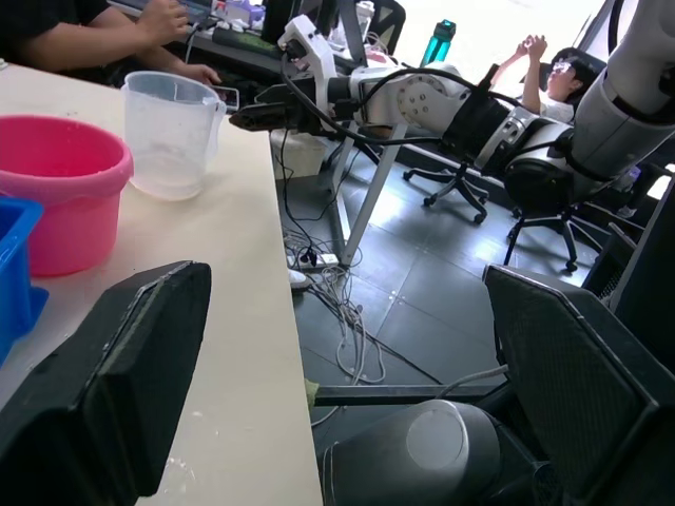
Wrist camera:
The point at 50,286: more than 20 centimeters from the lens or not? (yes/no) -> yes
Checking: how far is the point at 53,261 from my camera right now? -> 29.7 centimeters
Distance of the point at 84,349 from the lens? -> 6.0 centimeters
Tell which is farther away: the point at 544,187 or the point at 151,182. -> the point at 151,182
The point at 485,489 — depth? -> 34.9 centimeters
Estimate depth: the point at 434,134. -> 43.2 centimeters
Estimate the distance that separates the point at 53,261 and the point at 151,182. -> 15.8 centimeters
